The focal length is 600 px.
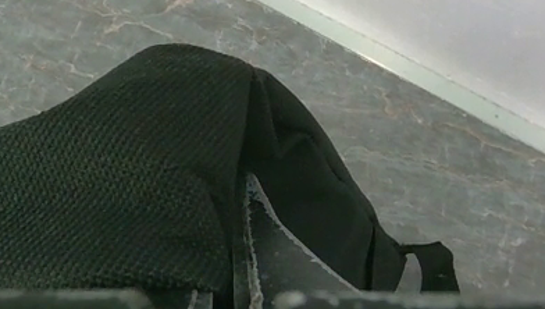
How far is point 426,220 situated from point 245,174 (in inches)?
16.14

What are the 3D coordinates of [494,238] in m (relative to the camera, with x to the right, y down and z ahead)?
(0.179, 0.067, 0.504)

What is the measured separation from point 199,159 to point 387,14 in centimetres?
49.1

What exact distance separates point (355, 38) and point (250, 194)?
19.50 inches

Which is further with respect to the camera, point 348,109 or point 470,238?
point 348,109

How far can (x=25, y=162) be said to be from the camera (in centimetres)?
9.7

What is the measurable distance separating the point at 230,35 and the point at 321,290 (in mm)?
548

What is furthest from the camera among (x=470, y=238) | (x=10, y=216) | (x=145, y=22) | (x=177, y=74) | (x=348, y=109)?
(x=145, y=22)

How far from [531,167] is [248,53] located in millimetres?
278

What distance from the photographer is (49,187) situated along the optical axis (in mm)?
95

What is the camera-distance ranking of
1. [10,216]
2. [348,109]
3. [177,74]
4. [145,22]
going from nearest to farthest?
1. [10,216]
2. [177,74]
3. [348,109]
4. [145,22]

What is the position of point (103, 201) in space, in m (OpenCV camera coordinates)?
(-0.027, 0.007, 0.094)

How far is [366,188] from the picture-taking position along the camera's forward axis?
0.53 metres

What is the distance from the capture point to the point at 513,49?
1.643 feet

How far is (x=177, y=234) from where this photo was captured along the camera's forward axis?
9.3cm

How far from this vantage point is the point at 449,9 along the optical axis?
510 millimetres

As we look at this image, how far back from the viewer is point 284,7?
0.62m

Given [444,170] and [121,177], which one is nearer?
[121,177]

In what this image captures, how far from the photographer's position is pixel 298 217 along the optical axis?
16.0 centimetres

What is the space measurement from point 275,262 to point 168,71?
0.05m

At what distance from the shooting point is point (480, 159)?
534 millimetres

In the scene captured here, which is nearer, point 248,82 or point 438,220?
point 248,82

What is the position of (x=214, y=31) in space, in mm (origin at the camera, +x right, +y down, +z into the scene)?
(-60, -127, 611)
